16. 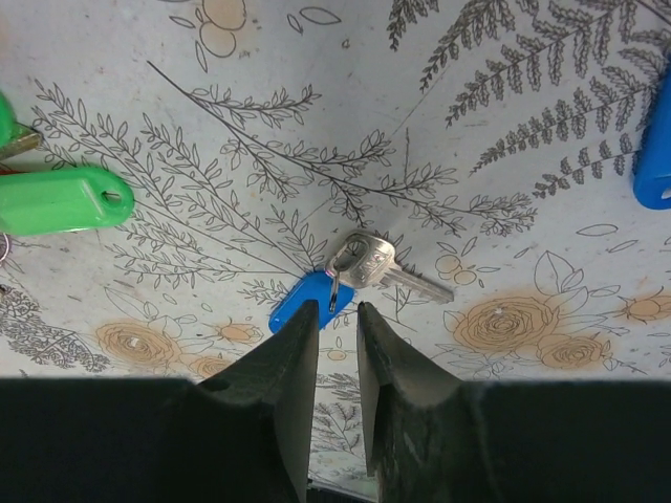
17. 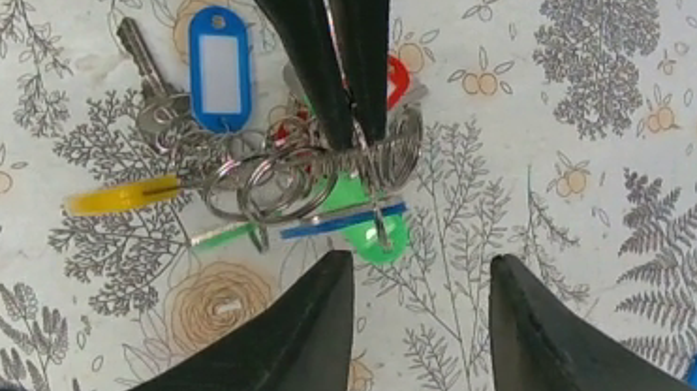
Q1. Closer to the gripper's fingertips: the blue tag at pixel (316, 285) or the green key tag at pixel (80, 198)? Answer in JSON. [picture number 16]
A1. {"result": "blue tag"}

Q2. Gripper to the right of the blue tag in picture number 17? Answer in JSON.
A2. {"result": true}

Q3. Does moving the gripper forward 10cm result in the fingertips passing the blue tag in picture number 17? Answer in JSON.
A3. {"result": false}

